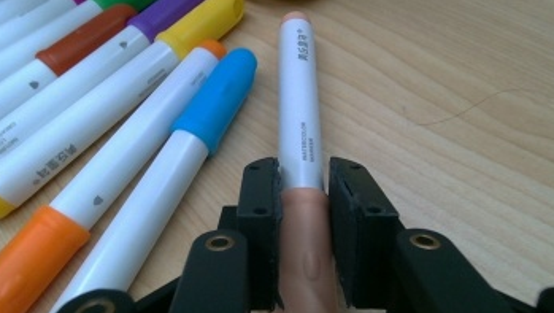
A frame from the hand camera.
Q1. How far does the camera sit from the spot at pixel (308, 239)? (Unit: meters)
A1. 0.082 meters

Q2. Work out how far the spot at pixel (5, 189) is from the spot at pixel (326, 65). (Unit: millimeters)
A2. 130 millimeters

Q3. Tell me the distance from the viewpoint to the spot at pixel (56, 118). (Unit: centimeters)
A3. 12.6 centimeters

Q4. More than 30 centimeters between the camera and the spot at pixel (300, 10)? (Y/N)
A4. N

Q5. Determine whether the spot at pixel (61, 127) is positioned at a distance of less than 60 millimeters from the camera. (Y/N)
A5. N

